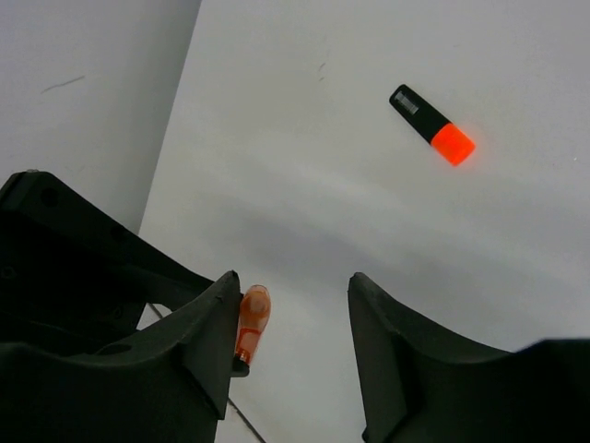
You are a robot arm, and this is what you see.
Looking at this photo, what's the depth of point (345, 141)? 43.0 cm
What is the depth value of point (230, 263)? 54.9 cm
Depth estimate for point (226, 169), please. 57.5 cm
What's the depth to point (123, 343)? 7.9 cm
Which sits in front relative to the camera, point (454, 345) or point (353, 389)? point (454, 345)
How far away from the viewer does point (263, 345) sit? 49.3 cm
